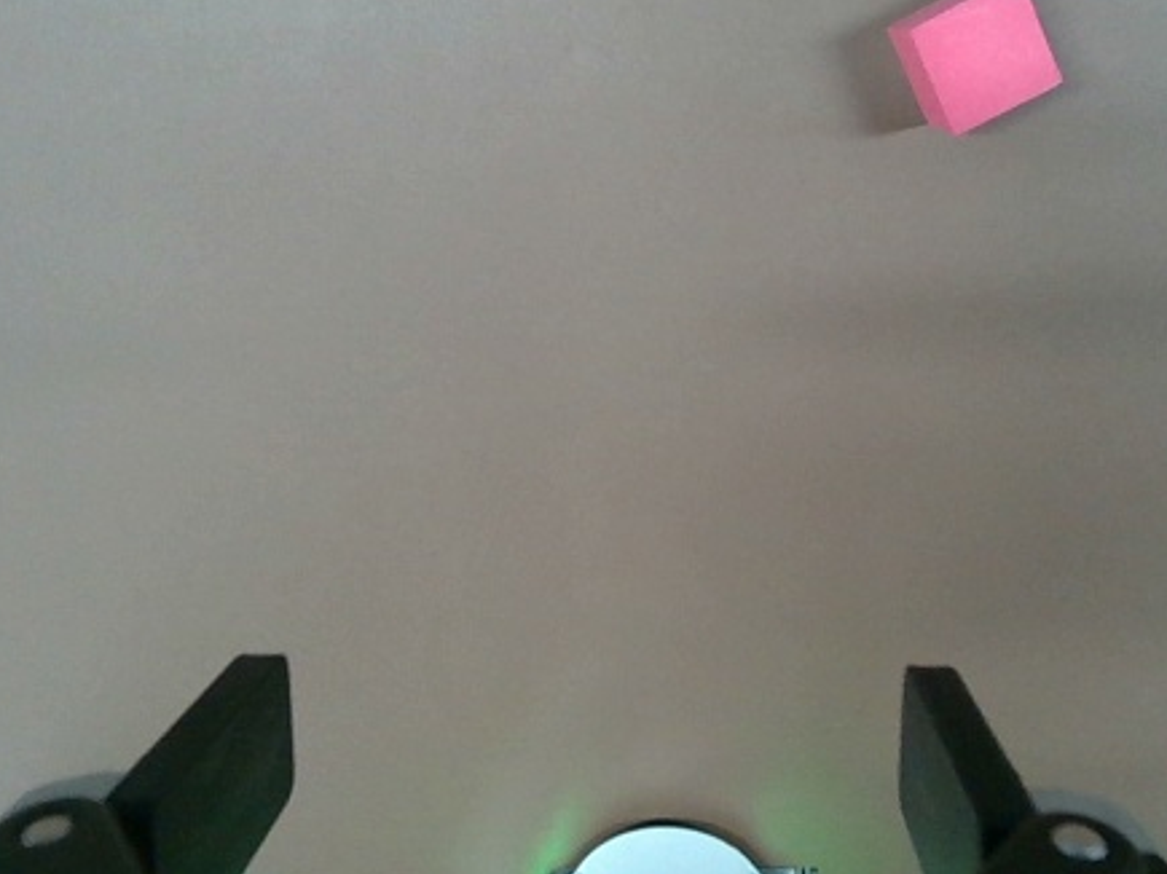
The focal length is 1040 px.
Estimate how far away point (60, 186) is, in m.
0.606
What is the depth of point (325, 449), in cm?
65.2
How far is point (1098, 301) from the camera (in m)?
0.611
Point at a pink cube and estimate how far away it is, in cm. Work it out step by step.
Pixel: (972, 52)
Edge pixels: (912, 84), (1037, 22)
Span in the image = √((1037 - 912)² + (84 - 22)²) = 140 px
Actual span ≈ 6.6 cm
Depth = focal length · actual span / span in the image = 1040 · 6.6 / 140 = 49.0 cm
